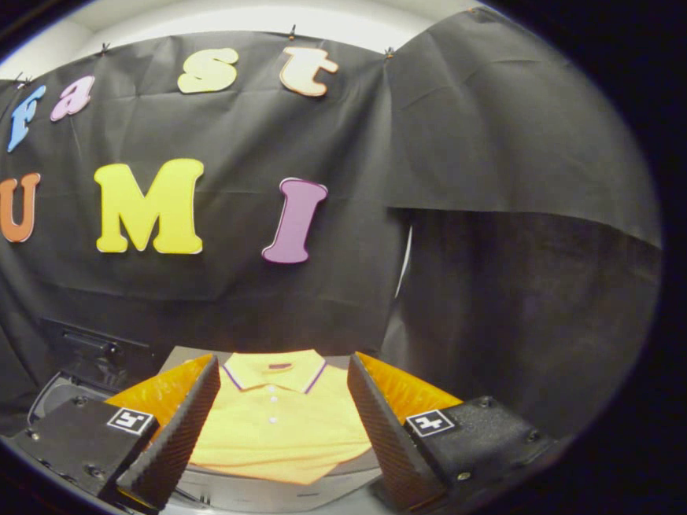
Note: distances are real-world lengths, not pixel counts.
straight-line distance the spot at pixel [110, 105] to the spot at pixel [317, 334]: 116 cm
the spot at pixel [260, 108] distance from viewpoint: 57 cm
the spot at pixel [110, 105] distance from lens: 37 cm
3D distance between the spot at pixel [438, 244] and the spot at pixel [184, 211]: 70 cm
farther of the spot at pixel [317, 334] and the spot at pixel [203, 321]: the spot at pixel [317, 334]
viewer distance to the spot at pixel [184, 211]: 58 cm
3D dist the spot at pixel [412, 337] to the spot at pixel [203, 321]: 66 cm
